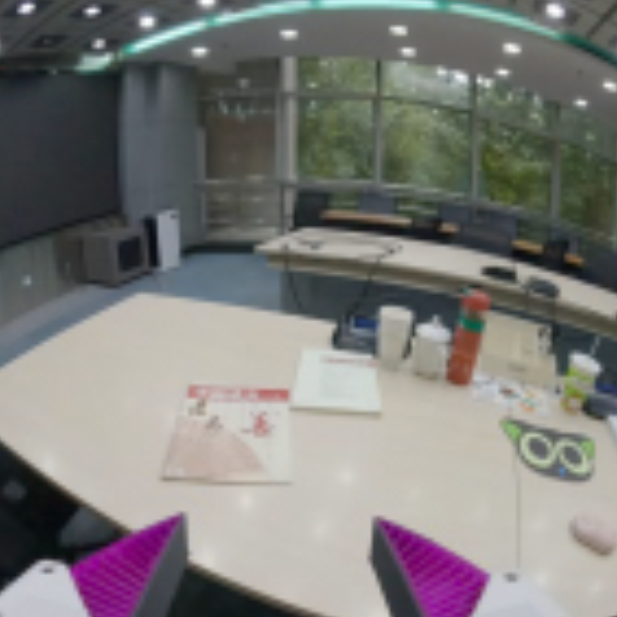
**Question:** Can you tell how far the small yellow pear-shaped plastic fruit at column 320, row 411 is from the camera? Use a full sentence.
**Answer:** I'd need a view that shows the small yellow pear-shaped plastic fruit, and this one doesn't.

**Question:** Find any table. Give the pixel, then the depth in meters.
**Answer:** column 120, row 396, 0.75 m

